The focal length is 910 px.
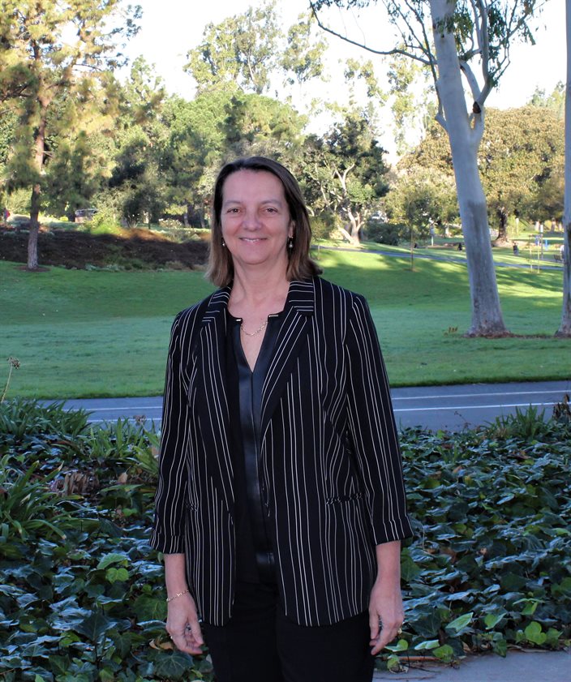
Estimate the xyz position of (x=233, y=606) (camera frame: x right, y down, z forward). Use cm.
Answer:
(-13, 68, 233)

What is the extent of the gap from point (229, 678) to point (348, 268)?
155 feet

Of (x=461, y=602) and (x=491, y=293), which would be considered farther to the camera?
(x=491, y=293)

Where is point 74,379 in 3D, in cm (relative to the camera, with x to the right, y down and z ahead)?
(-374, 69, 1617)

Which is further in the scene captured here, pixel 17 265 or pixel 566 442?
pixel 17 265

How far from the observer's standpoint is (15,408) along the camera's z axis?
8.14 meters

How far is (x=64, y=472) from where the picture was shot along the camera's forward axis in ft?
20.4

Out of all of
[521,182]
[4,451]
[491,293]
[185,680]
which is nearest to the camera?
[185,680]

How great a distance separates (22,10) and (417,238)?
28362 mm

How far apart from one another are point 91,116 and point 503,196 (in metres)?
34.7

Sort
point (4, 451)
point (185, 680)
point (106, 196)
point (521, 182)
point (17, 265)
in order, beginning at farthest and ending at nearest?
point (521, 182), point (106, 196), point (17, 265), point (4, 451), point (185, 680)

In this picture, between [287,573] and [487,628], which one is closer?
[287,573]

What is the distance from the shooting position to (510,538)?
191 inches

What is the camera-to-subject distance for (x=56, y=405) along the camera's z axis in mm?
9391

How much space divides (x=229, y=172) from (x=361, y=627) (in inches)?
50.1

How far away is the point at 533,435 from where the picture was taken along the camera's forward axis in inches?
313

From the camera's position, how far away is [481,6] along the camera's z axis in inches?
719

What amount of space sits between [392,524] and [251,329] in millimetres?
630

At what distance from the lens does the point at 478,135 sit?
20.7 m

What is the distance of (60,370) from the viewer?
17.8m

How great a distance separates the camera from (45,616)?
4062mm

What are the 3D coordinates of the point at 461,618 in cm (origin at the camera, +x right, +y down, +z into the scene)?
(75, 118, 388)

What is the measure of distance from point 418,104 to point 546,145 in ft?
33.8
